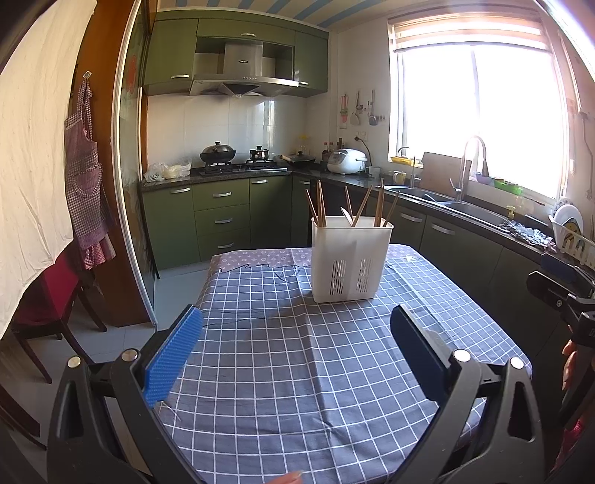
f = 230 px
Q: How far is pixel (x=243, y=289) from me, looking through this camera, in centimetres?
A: 48 centimetres or so.
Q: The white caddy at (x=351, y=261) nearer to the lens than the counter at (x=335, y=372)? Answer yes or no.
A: No
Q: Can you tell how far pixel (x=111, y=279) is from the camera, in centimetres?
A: Approximately 102 centimetres.
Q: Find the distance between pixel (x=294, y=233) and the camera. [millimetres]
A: 2135 millimetres or so.
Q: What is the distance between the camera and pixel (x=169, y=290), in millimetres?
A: Depth: 1575 millimetres.
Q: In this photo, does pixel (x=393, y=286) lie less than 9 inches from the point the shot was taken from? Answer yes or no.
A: No
